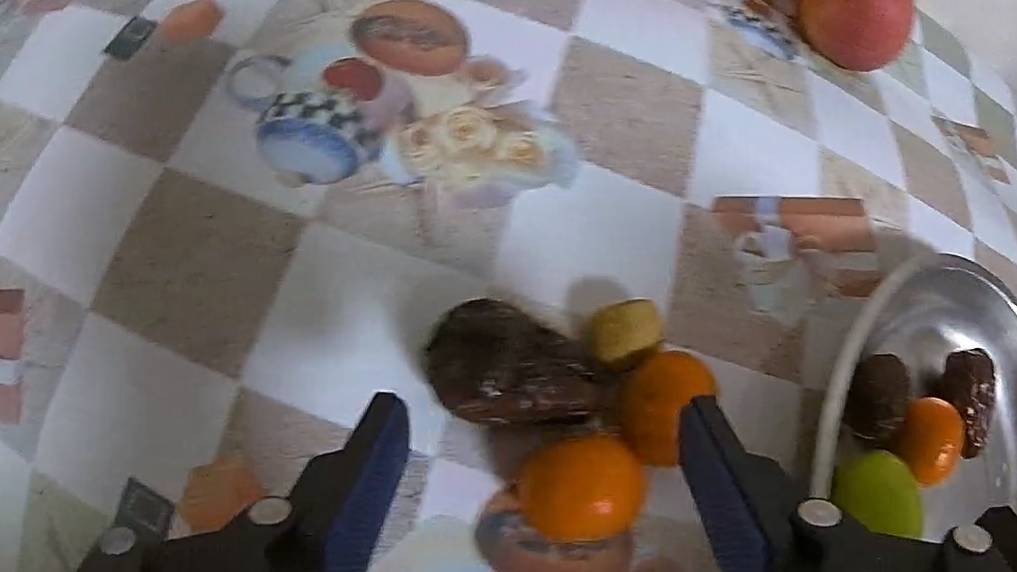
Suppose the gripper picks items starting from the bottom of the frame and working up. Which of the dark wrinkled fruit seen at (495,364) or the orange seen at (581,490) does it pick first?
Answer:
the orange
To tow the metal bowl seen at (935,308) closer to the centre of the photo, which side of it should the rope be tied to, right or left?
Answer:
left
